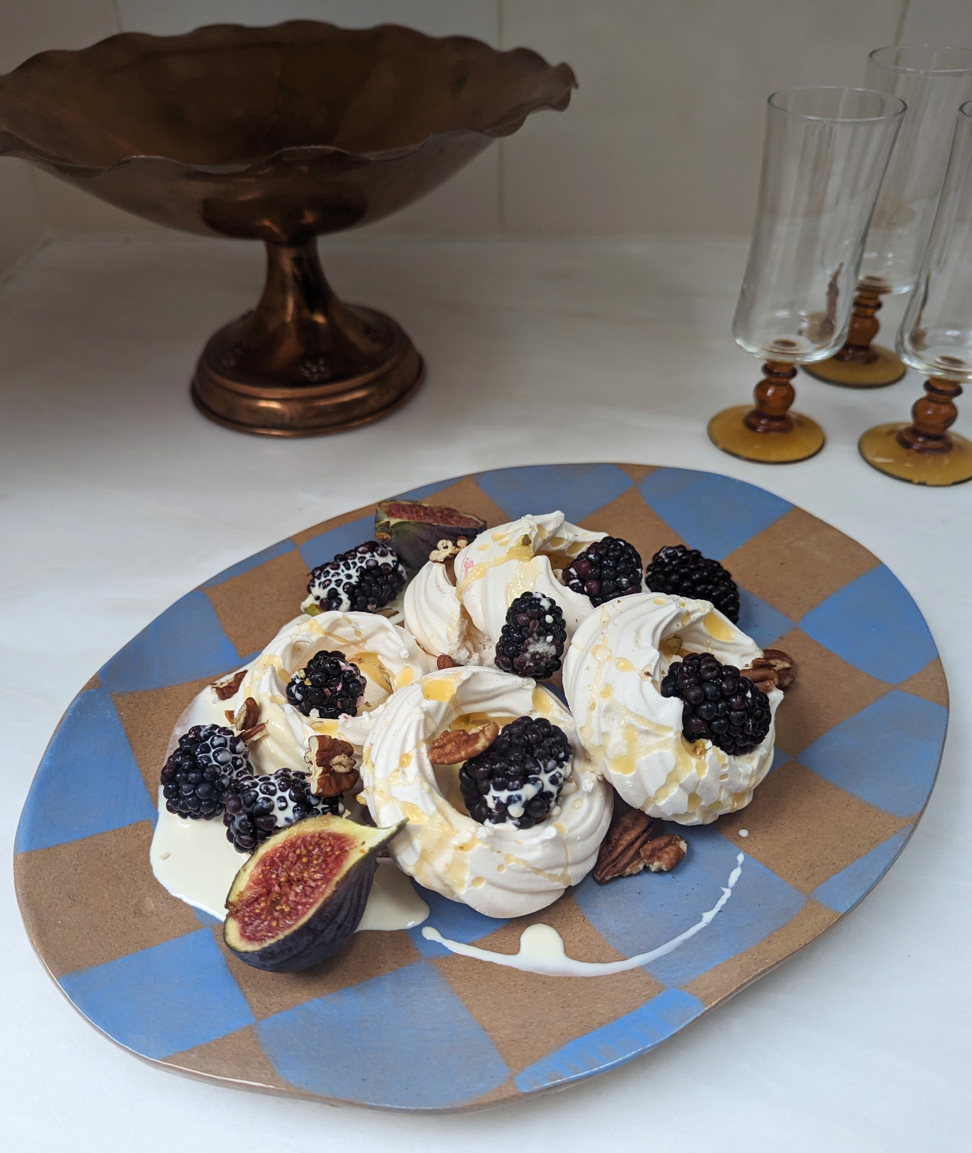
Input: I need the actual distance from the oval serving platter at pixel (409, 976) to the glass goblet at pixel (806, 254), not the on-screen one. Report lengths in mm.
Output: 291 millimeters
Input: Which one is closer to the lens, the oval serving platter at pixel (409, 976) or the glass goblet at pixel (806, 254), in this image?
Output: The oval serving platter
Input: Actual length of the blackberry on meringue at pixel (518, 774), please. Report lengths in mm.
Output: 32 millimeters
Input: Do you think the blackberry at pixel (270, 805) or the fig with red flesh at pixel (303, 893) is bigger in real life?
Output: The fig with red flesh
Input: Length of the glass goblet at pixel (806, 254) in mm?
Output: 131 millimeters
